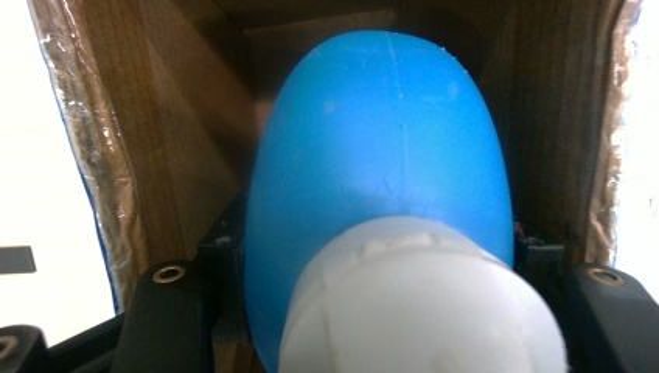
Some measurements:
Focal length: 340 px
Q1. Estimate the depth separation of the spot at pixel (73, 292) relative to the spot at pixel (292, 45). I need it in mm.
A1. 40

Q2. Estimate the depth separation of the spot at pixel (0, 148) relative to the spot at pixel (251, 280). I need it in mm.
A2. 150

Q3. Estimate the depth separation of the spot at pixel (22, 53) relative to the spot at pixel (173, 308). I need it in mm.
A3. 152

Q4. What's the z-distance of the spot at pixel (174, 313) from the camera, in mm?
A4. 64

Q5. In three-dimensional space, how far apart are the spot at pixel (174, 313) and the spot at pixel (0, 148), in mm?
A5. 262

